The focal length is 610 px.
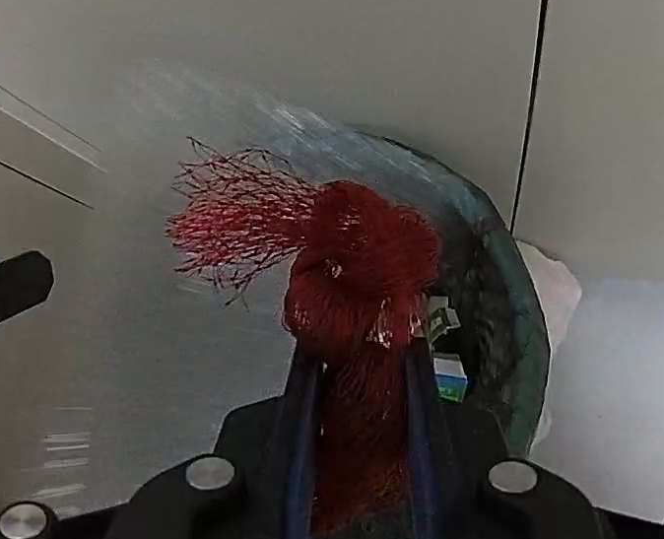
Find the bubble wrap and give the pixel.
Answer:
[154, 258]

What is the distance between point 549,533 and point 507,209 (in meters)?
0.449

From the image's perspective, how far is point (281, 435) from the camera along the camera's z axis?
0.290 feet

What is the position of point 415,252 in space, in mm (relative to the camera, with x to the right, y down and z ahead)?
(17, -3, 121)

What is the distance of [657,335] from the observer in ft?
2.446

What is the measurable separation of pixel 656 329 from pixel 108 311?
0.708m

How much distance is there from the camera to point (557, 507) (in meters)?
0.068

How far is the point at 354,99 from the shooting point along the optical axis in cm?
33.5

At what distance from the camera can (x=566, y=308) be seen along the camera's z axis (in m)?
0.613

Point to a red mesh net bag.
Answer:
(352,258)

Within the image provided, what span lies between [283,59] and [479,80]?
0.102 meters

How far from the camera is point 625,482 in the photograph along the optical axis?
0.734 metres

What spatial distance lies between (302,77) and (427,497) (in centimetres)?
27.9

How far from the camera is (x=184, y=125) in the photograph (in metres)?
0.432

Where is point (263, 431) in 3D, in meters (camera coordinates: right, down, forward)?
(-0.011, 0.025, 0.092)

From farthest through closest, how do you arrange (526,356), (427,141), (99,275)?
(99,275) > (427,141) > (526,356)

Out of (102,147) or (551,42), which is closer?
(551,42)

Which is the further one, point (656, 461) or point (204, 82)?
point (656, 461)

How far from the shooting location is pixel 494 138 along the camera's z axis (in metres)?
0.352
